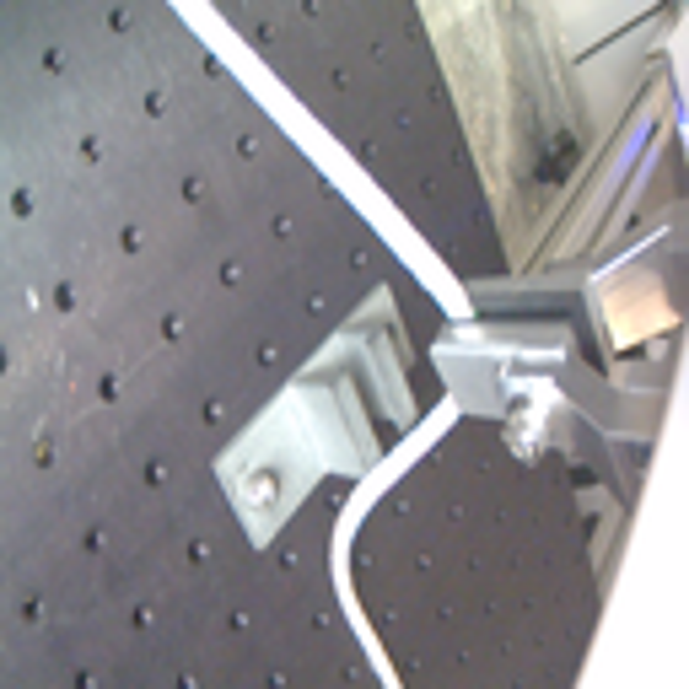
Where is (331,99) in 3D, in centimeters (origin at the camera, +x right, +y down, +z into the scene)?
(-0.4, -7.2, 21.4)

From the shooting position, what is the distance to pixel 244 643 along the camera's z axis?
18.6 cm

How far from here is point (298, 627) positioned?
7.87 inches

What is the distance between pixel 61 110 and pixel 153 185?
0.034 m

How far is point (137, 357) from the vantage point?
167 millimetres

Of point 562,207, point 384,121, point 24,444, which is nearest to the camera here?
point 24,444

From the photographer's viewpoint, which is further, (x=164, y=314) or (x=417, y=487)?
(x=417, y=487)

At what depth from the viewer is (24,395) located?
146 mm

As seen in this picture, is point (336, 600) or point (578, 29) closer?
point (336, 600)

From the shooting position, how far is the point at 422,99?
24.5cm

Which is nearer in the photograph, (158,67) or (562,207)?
(158,67)

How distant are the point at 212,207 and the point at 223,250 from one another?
0.037 feet

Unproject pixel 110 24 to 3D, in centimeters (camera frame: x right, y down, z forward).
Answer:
(-7.4, -7.9, 16.5)

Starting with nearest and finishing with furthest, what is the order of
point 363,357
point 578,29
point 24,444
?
point 24,444 → point 363,357 → point 578,29

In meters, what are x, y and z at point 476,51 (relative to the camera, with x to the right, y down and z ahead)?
(0.121, -0.199, 0.476)

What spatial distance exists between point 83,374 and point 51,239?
3.1 cm

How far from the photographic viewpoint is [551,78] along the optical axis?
1.845ft

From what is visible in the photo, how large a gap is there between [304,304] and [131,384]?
0.066 m

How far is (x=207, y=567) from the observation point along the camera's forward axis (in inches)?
7.04

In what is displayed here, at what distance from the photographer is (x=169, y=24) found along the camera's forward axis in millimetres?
174

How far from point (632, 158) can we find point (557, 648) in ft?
0.965

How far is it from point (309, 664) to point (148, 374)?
0.101 meters

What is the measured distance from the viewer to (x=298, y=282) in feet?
0.666
